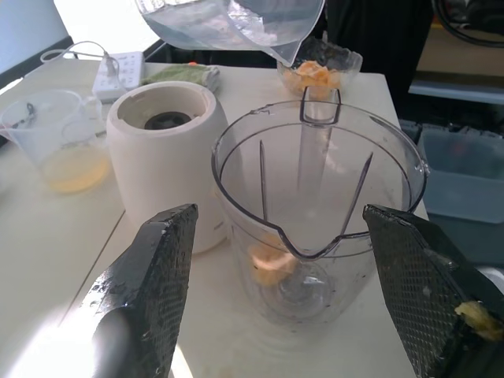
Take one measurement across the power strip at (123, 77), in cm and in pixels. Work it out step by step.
Real span ≈ 9.2 cm
Endpoints: (95, 77), (142, 77)
Apparent span = 142 - 95 = 47 px
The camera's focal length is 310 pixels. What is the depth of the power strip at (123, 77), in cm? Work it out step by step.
Distance = focal length · real span / apparent span = 310 · 9.2 / 47 = 60.7 cm
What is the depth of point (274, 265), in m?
0.184
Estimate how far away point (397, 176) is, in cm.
20.1
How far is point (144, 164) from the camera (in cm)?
27.6
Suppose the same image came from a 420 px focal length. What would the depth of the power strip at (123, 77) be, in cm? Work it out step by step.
Distance = focal length · real span / apparent span = 420 · 9.2 / 47 = 82.2 cm
